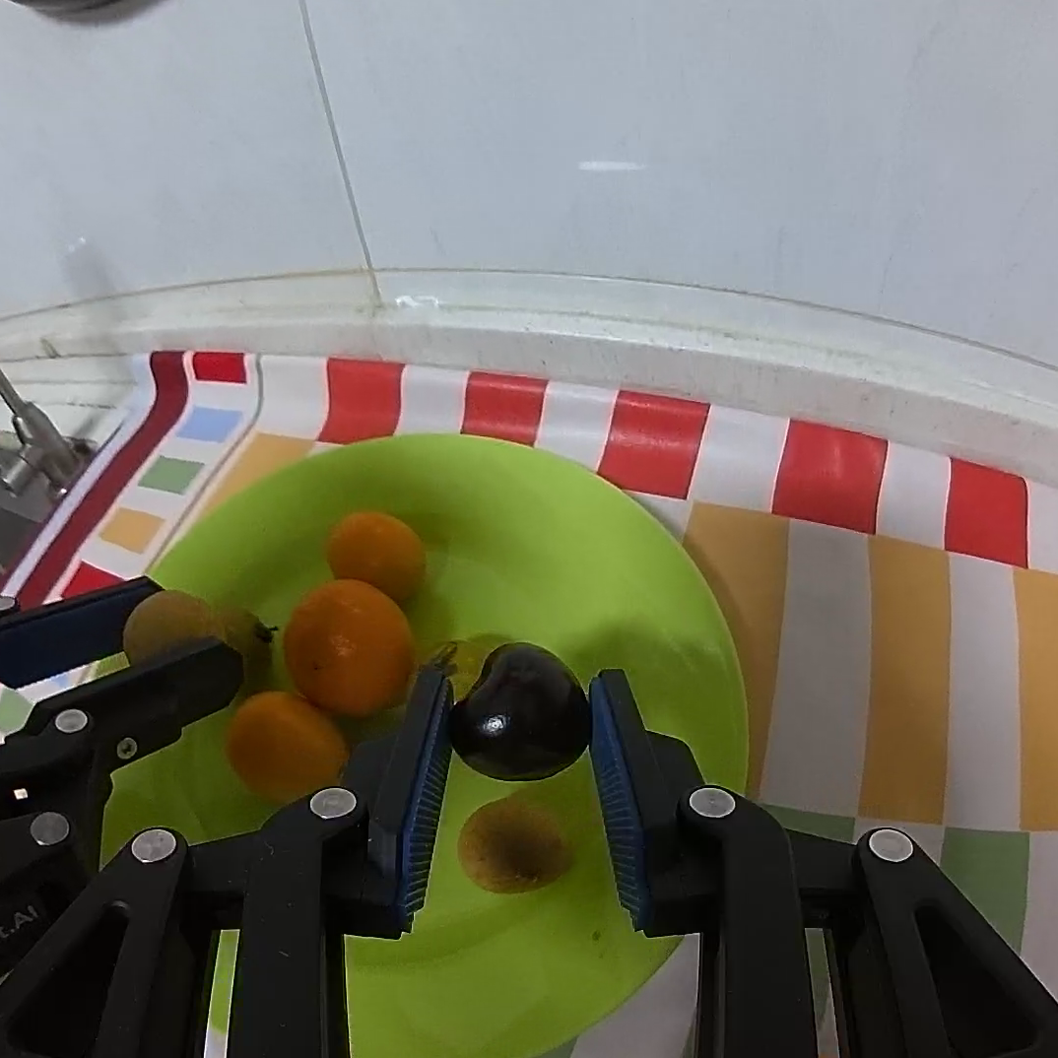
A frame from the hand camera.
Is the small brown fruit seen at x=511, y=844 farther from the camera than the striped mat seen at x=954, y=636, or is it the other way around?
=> The striped mat lies farther out.
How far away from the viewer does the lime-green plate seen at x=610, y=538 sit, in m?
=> That's 0.195 m.
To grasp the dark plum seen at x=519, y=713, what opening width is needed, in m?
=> Maybe 0.025 m.
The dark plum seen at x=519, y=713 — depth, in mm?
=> Somewhere near 109 mm.
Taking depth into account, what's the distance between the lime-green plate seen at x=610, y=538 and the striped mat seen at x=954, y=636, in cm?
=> ~13.2 cm
